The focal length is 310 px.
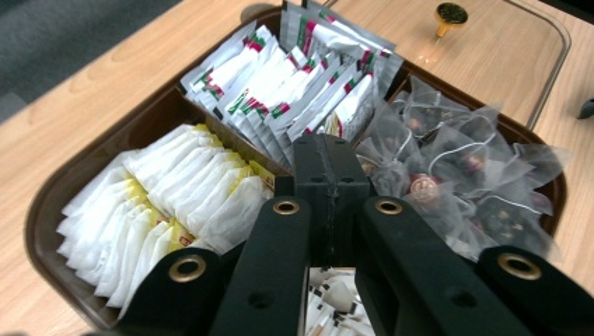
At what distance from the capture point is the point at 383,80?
0.767 feet

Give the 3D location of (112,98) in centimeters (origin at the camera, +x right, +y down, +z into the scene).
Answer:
(-16.7, -6.3, 27.4)

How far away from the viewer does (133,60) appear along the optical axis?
0.29 metres

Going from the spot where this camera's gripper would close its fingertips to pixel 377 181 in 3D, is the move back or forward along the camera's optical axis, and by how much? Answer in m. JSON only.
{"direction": "forward", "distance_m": 0.075}

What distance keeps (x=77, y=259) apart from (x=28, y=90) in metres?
1.26

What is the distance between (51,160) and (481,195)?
12.59 inches

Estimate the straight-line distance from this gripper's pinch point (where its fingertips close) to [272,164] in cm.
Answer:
9.9

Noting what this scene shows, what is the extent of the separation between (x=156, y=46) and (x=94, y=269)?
224 millimetres

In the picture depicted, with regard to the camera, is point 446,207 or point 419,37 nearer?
point 446,207

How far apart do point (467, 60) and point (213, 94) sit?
27.2 centimetres

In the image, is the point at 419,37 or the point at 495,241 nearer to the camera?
the point at 495,241

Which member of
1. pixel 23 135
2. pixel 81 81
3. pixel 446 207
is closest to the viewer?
pixel 446 207

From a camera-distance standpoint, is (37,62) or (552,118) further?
(37,62)

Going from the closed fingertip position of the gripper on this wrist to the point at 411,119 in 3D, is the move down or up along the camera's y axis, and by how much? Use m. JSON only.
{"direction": "up", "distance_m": 0.029}

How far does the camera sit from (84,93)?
0.28 m

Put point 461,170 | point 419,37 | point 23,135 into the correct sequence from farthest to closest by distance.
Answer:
point 419,37 → point 23,135 → point 461,170

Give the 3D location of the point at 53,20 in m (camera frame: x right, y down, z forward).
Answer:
(-0.982, -0.598, 1.219)

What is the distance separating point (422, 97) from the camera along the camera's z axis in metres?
0.22

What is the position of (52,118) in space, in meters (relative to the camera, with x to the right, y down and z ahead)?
(-0.212, -0.043, 0.261)

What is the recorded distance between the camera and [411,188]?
18.6 centimetres

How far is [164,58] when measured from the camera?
0.982 ft

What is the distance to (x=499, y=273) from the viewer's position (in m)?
0.06

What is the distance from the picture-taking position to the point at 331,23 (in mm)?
225

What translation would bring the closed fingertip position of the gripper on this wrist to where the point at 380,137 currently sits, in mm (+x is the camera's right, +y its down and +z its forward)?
(50, -16, 94)

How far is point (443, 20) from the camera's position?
11.88 inches

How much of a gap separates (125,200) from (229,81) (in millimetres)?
106

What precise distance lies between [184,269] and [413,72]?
22.2cm
